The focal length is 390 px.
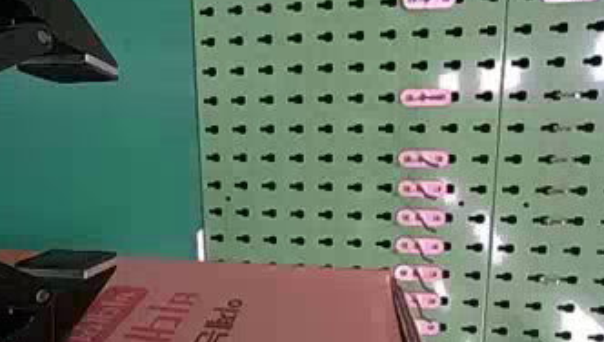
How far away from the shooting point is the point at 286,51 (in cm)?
64.5

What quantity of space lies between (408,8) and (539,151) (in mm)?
303

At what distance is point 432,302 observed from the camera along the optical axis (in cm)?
69.3

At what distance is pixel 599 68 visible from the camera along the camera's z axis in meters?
0.59

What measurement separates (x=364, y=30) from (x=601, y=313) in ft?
1.96

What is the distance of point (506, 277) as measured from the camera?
26.55 inches

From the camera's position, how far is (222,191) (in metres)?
0.70

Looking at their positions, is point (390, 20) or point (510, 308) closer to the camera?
point (390, 20)

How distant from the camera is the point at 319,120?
25.88 inches

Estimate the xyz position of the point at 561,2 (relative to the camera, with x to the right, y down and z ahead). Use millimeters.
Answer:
(379, -247, 586)

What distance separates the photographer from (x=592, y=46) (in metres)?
0.59

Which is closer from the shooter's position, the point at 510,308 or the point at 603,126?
the point at 603,126

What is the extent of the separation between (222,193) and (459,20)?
0.48 meters

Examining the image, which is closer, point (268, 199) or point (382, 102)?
point (382, 102)

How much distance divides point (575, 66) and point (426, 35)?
8.69 inches

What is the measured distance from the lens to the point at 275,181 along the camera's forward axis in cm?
68.4

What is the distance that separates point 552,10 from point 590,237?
357mm

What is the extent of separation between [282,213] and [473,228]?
0.32 metres

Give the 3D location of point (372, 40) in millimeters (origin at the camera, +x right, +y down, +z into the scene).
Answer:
(111, -207, 627)

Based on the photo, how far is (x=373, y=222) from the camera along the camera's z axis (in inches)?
26.76

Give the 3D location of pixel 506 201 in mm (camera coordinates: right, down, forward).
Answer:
(328, 48, 647)
